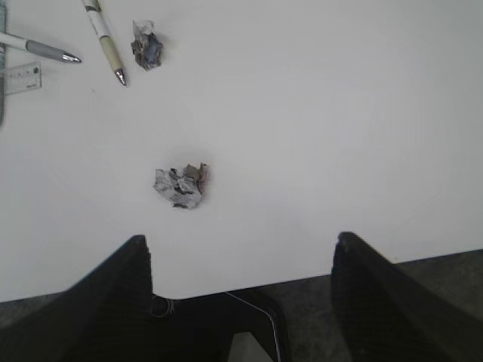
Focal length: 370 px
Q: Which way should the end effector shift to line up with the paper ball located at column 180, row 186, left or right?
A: The answer is left.
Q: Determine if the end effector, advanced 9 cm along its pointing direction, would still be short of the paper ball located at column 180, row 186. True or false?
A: True
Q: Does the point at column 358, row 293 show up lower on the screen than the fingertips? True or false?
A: True.
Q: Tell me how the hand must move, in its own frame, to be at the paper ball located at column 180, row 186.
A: The gripper should go 5.0 cm to the left, 8.3 cm down and 20.0 cm forward.
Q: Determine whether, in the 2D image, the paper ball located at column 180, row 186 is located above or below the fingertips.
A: The paper ball located at column 180, row 186 appears above the fingertips in the 2D image.
